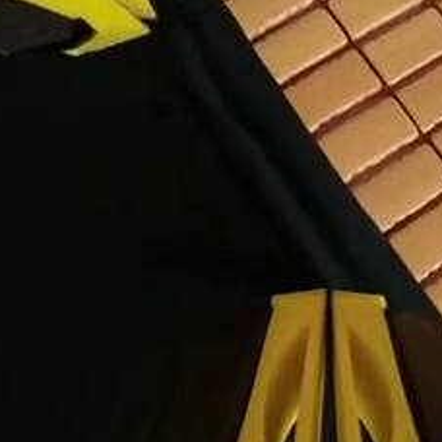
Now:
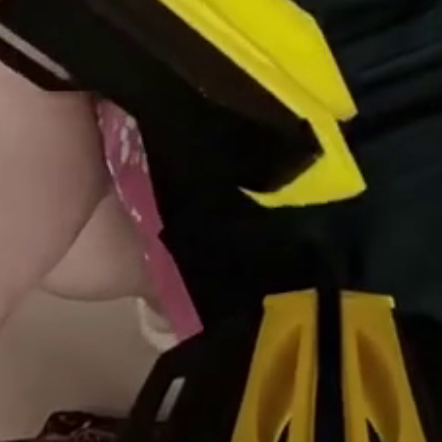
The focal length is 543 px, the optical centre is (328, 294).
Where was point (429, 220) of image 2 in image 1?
out of view
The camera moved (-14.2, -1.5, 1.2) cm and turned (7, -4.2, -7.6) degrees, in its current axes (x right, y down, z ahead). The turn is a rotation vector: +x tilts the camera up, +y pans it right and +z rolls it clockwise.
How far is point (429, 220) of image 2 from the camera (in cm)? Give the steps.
Match in image 1: out of view, so can't triangulate
Depth by eye ≈ 18.3 cm
